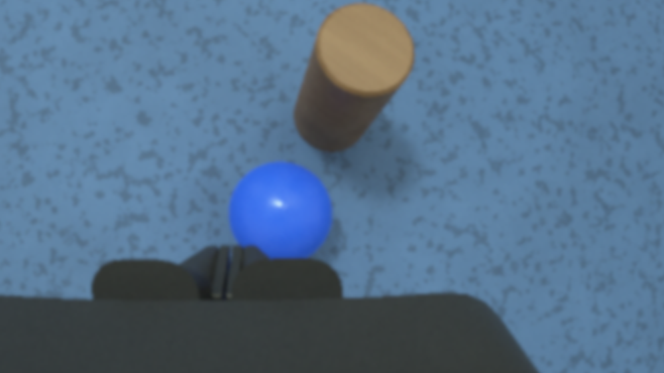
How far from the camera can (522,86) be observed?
279 millimetres

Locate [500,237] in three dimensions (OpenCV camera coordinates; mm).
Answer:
(76, 23, 264)

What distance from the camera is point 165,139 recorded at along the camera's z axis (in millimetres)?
248

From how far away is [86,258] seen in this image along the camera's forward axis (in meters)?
0.234

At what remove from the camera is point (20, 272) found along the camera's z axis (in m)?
0.228

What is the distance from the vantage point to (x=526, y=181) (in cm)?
27.1

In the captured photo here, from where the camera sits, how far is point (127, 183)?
0.795ft

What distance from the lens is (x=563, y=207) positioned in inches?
10.69

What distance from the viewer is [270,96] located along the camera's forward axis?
0.259 m
